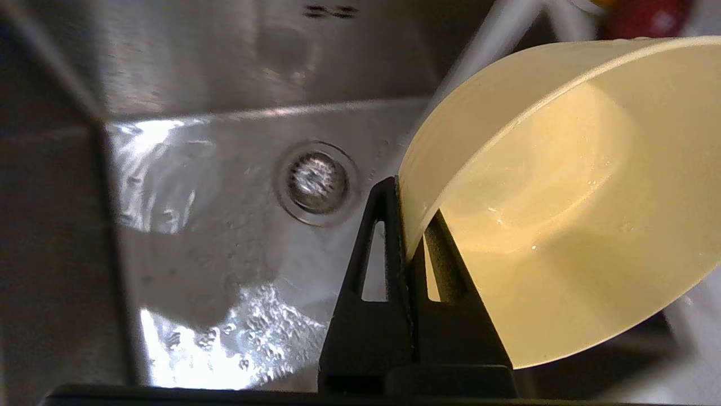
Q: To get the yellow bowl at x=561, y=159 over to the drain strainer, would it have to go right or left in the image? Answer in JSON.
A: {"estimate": "left"}
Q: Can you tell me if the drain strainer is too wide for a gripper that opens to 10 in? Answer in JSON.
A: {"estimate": false}
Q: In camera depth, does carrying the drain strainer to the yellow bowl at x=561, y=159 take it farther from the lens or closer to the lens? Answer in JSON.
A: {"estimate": "closer"}
